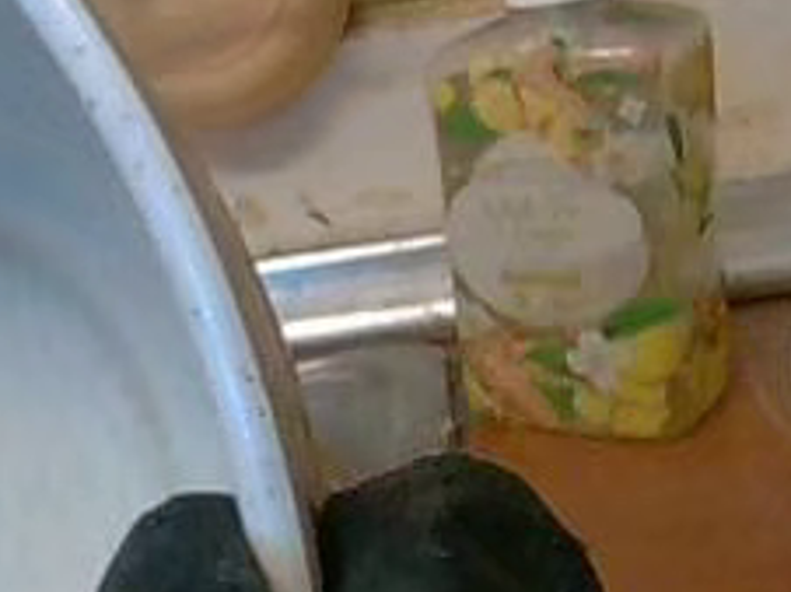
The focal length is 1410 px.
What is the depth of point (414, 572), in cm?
7.5
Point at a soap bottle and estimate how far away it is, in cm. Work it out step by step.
Pixel: (575, 103)
Edge pixels: (440, 129), (713, 115)
Apparent size = √((713 - 440)² + (129 - 115)²) = 273 px
True size ≈ 7.8 cm
Depth = focal length · true size / apparent size = 1410 · 7.8 / 273 = 40.3 cm
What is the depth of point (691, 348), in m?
0.418
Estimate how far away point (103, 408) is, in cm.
14.6
